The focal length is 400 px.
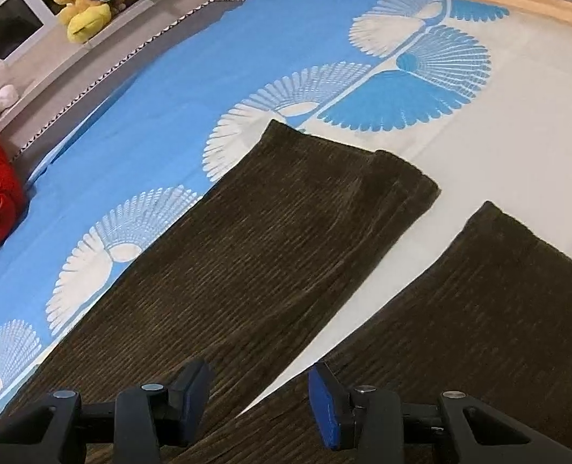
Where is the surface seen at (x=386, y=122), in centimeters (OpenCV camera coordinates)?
(11.8, -12.9, 44.8)

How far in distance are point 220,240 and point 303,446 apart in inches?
9.48

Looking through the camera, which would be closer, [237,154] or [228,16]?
[237,154]

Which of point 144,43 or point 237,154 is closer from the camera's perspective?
point 237,154

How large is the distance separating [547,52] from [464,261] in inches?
13.98

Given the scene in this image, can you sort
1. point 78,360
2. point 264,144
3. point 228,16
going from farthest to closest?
point 228,16, point 264,144, point 78,360

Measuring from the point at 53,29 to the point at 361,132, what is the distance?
198.6 cm

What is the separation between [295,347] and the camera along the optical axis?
0.317 m

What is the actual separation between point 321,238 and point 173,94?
0.563 metres

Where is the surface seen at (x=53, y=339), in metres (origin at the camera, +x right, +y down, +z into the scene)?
(-0.313, 0.139, 0.464)

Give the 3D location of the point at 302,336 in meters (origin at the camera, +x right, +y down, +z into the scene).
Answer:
(0.014, 0.084, 0.320)

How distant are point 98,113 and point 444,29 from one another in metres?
0.828

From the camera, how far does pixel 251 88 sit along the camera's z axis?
0.644 metres

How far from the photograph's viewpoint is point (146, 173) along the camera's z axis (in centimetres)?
61.5

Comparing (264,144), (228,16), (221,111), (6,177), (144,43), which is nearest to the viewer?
(264,144)

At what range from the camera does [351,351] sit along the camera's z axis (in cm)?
28.9

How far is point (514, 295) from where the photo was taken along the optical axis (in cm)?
26.3

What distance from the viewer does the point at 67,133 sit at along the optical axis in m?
0.972

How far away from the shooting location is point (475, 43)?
480 mm

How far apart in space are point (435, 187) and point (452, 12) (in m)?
0.394

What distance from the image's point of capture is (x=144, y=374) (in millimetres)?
357

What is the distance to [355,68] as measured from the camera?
551 millimetres

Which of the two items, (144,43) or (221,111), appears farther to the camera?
(144,43)
